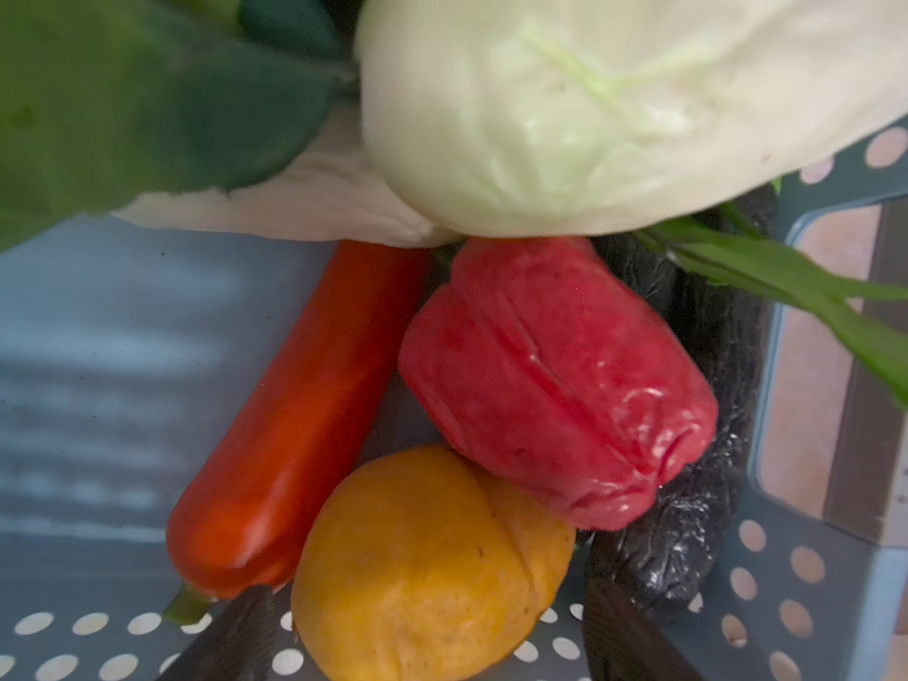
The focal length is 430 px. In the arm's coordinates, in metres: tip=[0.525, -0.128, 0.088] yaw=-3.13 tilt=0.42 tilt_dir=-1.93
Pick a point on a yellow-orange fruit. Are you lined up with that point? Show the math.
Yellow-orange fruit: at (422, 633)
Going straight down, the gripper lands at: (422, 614)
Offset right in the picture: about 0.000 m
Offset up in the picture: about -0.003 m
Picture right, in the arm's axes = (cos(yaw), sin(yaw)) = (cos(-3.13), sin(-3.13)) = (-1.000, -0.012)
Picture up, in the arm's axes = (-sin(yaw), cos(yaw)) = (0.012, -1.000)
Move = offset right * picture right + offset up * picture up = 0.000 * (-1.000, -0.012) + (-0.003) * (0.012, -1.000) = (0.000, 0.003) m
Goal = tip + move = (0.525, -0.128) + (0.000, 0.003) = (0.525, -0.125) m
Length of the move = sqrt(0.000^2 + 0.003^2) = 0.003 m
Lined up (within 0.02 m)? 0.003 < 0.02, so yes
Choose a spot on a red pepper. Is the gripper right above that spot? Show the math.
Red pepper: at (549, 380)
Going straight down, the gripper lands at: (422, 614)
Offset right in the picture: about 0.028 m
Offset up in the picture: about 0.049 m
Picture right, in the arm's axes = (cos(yaw), sin(yaw)) = (cos(-3.13), sin(-3.13)) = (-1.000, -0.012)
Picture up, in the arm's axes = (-sin(yaw), cos(yaw)) = (0.012, -1.000)
Move = offset right * picture right + offset up * picture up = 0.028 * (-1.000, -0.012) + 0.049 * (0.012, -1.000) = (-0.027, -0.049) m
Goal = tip + move = (0.525, -0.128) + (-0.027, -0.049) = (0.498, -0.177) m
Length of the move = sqrt((-0.027)^2 + (-0.049)^2) = 0.056 m
Lined up (within 0.02 m)? 0.056 >= 0.02, so no
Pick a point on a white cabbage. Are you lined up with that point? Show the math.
White cabbage: at (635, 100)
Going straight down, the gripper lands at: (422, 614)
Offset right in the picture: about 0.023 m
Offset up in the picture: about 0.087 m
Picture right, in the arm's axes = (cos(yaw), sin(yaw)) = (cos(-3.13), sin(-3.13)) = (-1.000, -0.012)
Picture up, in the arm's axes = (-sin(yaw), cos(yaw)) = (0.012, -1.000)
Move = offset right * picture right + offset up * picture up = 0.023 * (-1.000, -0.012) + 0.087 * (0.012, -1.000) = (-0.022, -0.087) m
Goal = tip + move = (0.525, -0.128) + (-0.022, -0.087) = (0.503, -0.215) m
Length of the move = sqrt((-0.022)^2 + (-0.087)^2) = 0.090 m
Lined up (within 0.02 m)? 0.090 >= 0.02, so no
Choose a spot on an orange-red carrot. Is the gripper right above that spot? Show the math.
Orange-red carrot: at (289, 427)
Going straight down, the gripper lands at: (422, 614)
Offset right in the picture: about -0.032 m
Offset up in the picture: about 0.033 m
Picture right, in the arm's axes = (cos(yaw), sin(yaw)) = (cos(-3.13), sin(-3.13)) = (-1.000, -0.012)
Picture up, in the arm's axes = (-sin(yaw), cos(yaw)) = (0.012, -1.000)
Move = offset right * picture right + offset up * picture up = -0.032 * (-1.000, -0.012) + 0.033 * (0.012, -1.000) = (0.032, -0.033) m
Goal = tip + move = (0.525, -0.128) + (0.032, -0.033) = (0.557, -0.161) m
Length of the move = sqrt(0.032^2 + (-0.033)^2) = 0.046 m
Lined up (within 0.02 m)? 0.046 >= 0.02, so no
